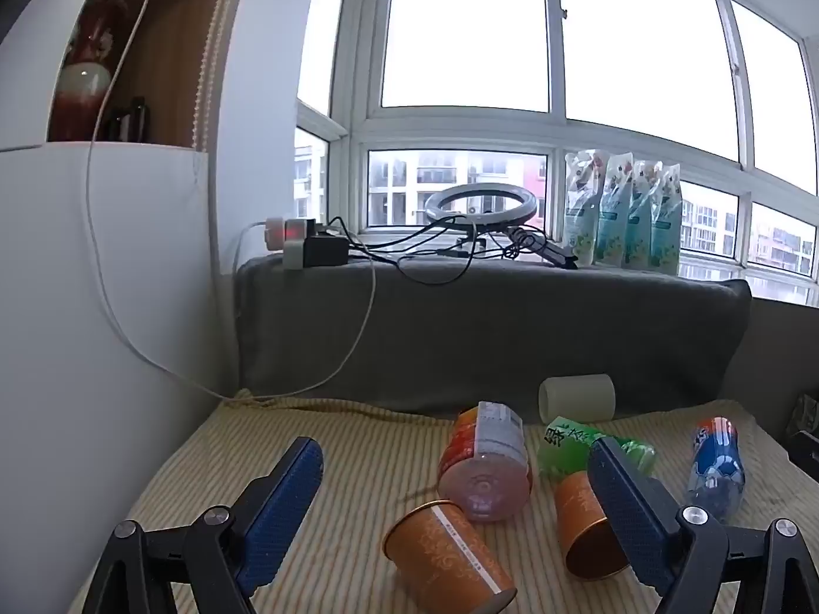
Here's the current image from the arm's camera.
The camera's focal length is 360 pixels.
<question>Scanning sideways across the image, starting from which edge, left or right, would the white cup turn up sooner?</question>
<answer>Right</answer>
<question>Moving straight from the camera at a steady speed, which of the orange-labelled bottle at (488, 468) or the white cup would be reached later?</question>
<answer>The white cup</answer>
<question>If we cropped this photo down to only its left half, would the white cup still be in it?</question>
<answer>No</answer>
